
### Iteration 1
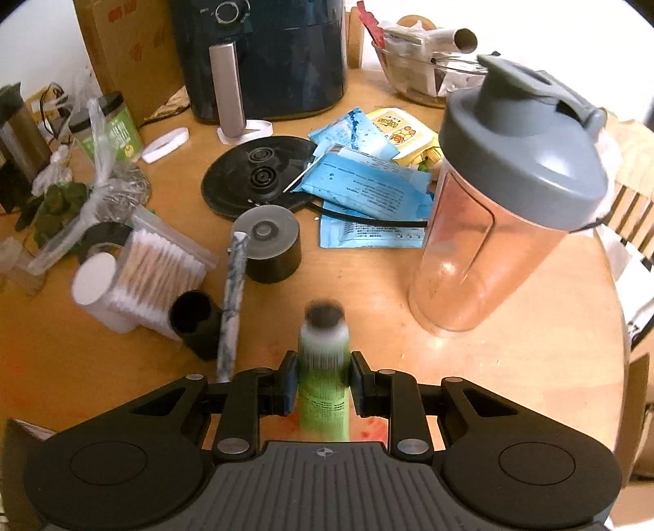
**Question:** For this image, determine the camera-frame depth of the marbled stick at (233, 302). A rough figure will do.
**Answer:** 197 mm

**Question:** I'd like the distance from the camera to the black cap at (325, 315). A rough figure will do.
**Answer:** 121 mm


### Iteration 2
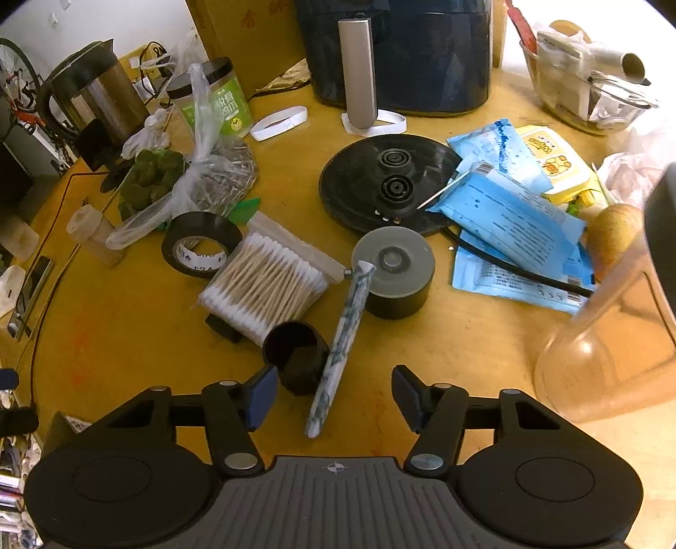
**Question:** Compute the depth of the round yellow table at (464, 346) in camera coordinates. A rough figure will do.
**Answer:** 202 mm

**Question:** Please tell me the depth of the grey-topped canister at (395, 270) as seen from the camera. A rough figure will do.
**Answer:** 192 mm

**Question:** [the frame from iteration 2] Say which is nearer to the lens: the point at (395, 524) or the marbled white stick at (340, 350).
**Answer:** The point at (395, 524)

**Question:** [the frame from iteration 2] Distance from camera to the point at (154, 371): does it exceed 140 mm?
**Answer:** Yes

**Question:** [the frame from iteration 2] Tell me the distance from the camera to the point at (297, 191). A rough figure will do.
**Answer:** 281 mm

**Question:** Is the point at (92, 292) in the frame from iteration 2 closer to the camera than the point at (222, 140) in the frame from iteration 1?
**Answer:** Yes

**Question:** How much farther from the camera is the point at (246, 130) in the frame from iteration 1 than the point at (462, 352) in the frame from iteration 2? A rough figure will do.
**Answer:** 158 mm

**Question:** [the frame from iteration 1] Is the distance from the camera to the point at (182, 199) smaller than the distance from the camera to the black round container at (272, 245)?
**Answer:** No

